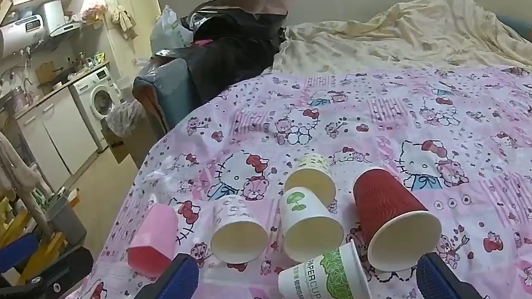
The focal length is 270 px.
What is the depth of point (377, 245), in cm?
26.1
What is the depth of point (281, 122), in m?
0.598
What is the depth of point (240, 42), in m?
1.071
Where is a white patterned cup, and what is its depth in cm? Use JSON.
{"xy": [239, 238], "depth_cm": 30.5}
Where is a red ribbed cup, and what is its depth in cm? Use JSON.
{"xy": [381, 197], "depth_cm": 29.5}
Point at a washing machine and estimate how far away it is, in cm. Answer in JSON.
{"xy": [95, 92], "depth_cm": 200.2}
